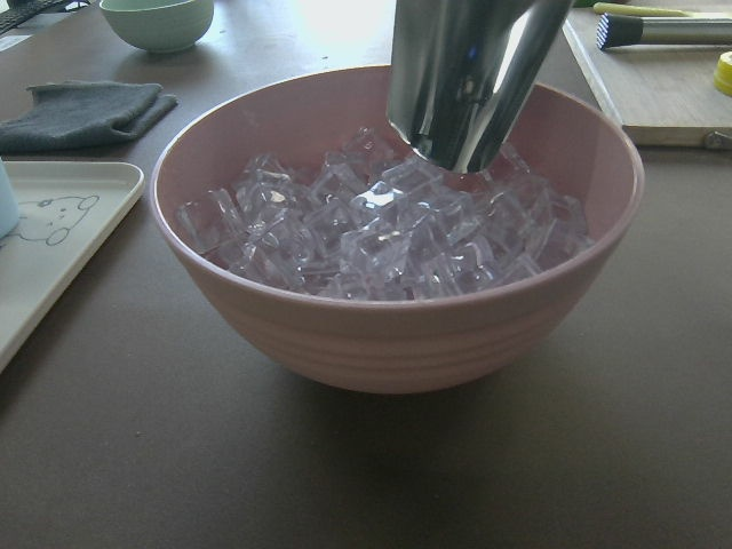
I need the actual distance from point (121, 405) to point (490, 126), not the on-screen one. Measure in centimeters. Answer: 21 cm
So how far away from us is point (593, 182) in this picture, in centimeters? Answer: 24 cm
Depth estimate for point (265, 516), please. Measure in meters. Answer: 0.21 m
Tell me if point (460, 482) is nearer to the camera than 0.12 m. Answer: No
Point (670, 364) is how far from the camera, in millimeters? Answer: 252 mm
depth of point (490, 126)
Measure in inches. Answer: 8 in
